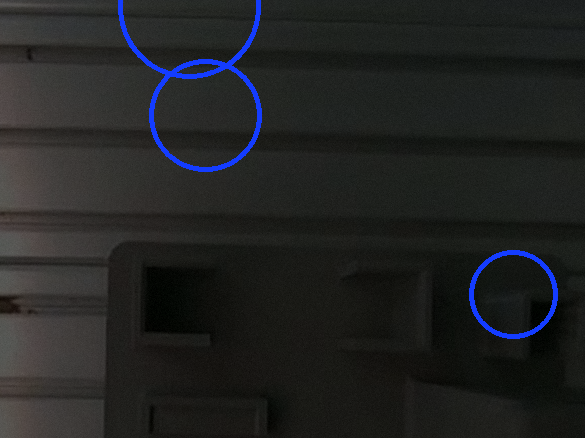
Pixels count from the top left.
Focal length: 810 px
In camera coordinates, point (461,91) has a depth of 16.1 inches.
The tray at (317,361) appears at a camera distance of 14.8 inches.
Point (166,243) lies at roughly 14.7 inches from the camera.
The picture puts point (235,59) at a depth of 15.6 inches.
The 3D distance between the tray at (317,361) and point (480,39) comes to 6.8 inches.
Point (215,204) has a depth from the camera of 15.2 inches.
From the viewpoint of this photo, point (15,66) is 14.9 inches away.
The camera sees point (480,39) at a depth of 16.2 inches.
